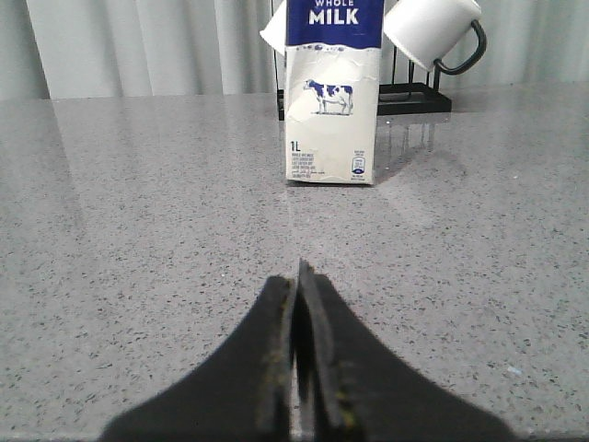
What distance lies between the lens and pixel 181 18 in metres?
0.71

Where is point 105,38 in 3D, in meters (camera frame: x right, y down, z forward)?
(-0.302, -0.258, 0.723)

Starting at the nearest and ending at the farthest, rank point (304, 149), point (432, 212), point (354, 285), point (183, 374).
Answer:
point (183, 374), point (354, 285), point (432, 212), point (304, 149)

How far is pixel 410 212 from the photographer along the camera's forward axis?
33.5 centimetres

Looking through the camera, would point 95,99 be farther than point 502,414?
Yes

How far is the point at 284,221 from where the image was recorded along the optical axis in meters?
0.33

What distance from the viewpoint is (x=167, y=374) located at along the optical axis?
0.661 feet

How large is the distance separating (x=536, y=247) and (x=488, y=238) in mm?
28

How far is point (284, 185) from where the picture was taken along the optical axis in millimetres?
391

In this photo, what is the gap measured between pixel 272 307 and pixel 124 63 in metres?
0.74

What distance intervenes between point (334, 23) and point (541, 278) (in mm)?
216

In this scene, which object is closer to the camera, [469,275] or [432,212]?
[469,275]

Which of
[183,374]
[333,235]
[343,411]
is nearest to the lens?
[343,411]

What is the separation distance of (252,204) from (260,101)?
1.207 feet

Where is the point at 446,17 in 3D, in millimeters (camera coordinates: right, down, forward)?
(169, -205, 509)

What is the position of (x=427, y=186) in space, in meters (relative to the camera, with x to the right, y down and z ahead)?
(0.110, -0.012, 0.377)

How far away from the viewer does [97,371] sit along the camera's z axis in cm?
20.5

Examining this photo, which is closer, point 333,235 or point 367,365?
point 367,365

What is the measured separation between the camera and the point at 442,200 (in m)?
0.35

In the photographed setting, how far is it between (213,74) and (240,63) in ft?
0.18

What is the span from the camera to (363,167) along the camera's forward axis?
369mm

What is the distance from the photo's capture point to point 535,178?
0.39m

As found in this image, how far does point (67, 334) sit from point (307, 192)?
0.675ft
